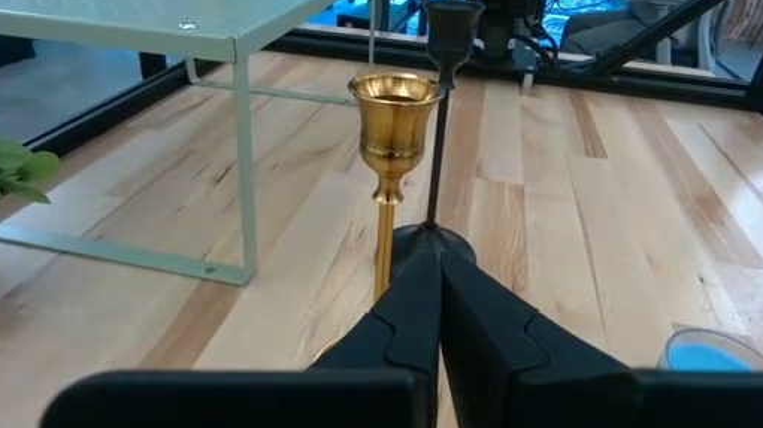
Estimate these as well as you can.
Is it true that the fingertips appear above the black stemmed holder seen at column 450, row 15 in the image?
Nope
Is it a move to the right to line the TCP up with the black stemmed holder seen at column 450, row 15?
Yep
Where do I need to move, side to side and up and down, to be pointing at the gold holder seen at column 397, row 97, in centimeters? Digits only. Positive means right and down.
-1.0, -2.8
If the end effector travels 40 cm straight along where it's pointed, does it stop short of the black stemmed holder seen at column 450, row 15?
Nope
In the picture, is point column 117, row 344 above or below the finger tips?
Below
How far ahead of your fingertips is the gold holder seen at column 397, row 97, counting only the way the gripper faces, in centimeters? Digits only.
8.1
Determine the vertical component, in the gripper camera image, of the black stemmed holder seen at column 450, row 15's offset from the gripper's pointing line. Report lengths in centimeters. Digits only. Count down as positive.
-5.7
